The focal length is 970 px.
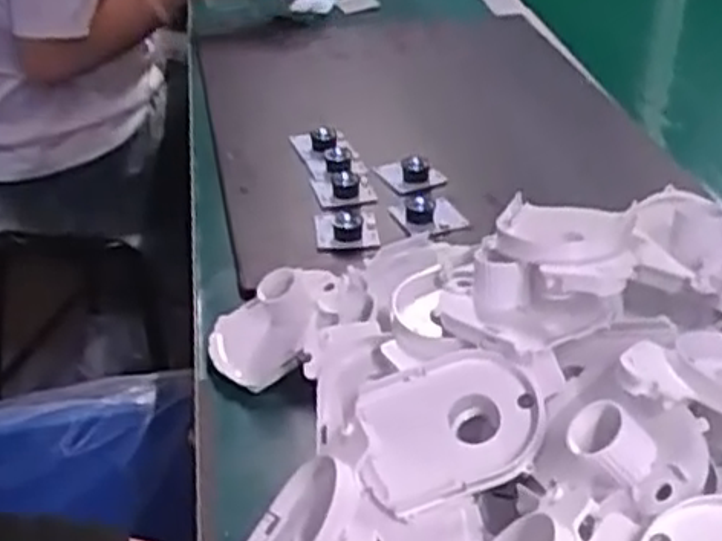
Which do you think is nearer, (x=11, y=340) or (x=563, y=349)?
(x=563, y=349)

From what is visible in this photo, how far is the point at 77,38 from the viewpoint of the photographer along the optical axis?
0.933 meters

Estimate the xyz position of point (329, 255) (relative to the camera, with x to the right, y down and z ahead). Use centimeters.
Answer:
(-2.2, -1.0, 68.3)

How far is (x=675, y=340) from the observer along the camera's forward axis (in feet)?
1.409

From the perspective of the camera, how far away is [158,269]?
1.284m

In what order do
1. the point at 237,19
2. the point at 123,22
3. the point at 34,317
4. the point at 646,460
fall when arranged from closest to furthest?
the point at 646,460 < the point at 123,22 < the point at 237,19 < the point at 34,317

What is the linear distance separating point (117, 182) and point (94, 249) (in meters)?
0.129

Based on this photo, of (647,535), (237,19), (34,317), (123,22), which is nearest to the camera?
(647,535)

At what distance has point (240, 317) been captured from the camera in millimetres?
594

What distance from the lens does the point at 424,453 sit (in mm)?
446

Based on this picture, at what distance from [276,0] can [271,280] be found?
62.0 cm

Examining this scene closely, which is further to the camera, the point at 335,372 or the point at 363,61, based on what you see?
the point at 363,61

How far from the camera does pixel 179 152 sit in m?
1.177

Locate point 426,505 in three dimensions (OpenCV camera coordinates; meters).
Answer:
(0.029, 0.104, 0.432)

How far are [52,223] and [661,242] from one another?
0.860m

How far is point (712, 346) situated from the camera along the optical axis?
0.429m

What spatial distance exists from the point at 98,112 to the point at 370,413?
0.735 meters

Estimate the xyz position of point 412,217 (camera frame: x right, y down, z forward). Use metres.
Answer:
(0.037, -0.038, 0.696)

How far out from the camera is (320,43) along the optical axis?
98.8cm

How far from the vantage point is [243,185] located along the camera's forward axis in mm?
755

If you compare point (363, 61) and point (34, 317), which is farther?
point (34, 317)

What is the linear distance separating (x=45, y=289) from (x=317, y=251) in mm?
866

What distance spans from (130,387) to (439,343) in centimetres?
36.7
